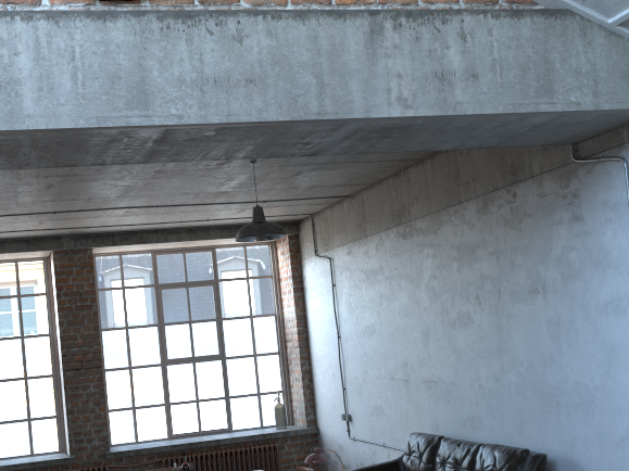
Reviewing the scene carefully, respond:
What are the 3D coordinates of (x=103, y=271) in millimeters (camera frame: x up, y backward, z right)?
(-541, -14240, -3148)

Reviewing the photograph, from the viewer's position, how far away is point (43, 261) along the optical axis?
13964mm

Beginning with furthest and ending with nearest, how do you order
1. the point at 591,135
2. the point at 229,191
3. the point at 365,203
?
the point at 365,203
the point at 229,191
the point at 591,135

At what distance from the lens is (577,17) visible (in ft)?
21.0

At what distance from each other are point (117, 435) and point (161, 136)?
30.2ft

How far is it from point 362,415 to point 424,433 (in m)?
2.44

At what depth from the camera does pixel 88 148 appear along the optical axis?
19.2ft

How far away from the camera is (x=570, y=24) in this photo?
20.9 ft

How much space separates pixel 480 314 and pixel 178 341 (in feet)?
21.2

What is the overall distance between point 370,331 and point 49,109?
7.17m

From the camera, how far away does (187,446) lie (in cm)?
1341

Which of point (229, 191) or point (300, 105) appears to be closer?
point (300, 105)

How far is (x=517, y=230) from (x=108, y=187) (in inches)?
164

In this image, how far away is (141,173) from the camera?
9.33m

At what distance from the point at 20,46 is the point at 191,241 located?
28.5ft

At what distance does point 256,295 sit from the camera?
14.9 metres

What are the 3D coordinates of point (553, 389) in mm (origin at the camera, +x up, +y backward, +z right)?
(-1276, -8046, 1977)

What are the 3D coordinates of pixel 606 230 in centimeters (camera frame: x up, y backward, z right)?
(3, -726, 215)

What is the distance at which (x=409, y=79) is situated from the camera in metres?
5.97

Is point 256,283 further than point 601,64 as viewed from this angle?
Yes

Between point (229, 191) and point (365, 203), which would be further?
point (365, 203)

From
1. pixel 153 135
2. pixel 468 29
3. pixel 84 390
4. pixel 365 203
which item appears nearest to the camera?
pixel 153 135

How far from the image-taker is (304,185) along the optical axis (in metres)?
11.1
